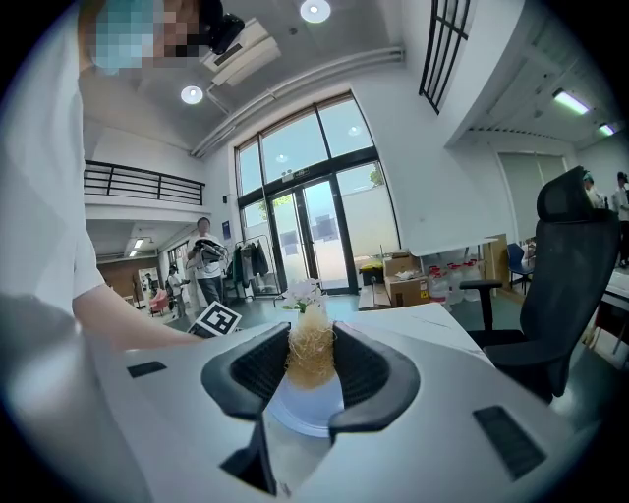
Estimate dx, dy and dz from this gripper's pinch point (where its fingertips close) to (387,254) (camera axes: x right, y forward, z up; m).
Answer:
(1.206, 2.090, -0.060)

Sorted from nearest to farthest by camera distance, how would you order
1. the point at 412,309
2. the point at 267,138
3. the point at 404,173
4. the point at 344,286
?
the point at 412,309
the point at 404,173
the point at 344,286
the point at 267,138

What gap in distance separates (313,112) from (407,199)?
2.90 metres

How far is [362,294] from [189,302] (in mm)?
4859

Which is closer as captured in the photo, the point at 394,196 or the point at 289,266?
the point at 394,196

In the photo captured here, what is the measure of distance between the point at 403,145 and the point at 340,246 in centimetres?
209.2

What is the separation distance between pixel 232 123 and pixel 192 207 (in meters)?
2.44

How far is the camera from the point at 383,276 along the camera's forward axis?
2.17 metres

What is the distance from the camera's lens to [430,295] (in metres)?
1.38

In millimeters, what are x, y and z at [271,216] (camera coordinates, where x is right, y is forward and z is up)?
(-912, 3228, 705)

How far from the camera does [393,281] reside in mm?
1623

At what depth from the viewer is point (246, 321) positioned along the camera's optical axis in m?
2.15

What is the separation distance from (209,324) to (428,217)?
8.727 ft

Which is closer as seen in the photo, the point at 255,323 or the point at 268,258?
the point at 255,323

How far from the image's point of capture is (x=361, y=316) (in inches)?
20.44

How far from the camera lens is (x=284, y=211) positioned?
3.13 metres

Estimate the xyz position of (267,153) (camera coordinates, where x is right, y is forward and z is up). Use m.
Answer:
(-1.097, 3.216, 2.329)

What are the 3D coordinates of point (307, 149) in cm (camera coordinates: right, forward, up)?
(-10.9, 284.9, 211.8)

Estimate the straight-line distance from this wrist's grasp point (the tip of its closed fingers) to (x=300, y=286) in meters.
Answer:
0.39

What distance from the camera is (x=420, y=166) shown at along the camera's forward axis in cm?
187.4

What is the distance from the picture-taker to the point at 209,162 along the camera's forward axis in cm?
359.4

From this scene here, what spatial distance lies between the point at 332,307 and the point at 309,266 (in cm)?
102.2

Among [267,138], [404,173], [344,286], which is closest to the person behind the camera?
[404,173]

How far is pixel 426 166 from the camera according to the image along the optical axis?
1.83 m

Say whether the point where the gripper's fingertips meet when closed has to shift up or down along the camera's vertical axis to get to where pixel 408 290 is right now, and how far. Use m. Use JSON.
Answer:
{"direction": "down", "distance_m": 0.436}

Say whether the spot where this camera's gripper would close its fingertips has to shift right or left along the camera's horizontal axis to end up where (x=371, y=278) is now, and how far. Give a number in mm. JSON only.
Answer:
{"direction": "right", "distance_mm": 951}
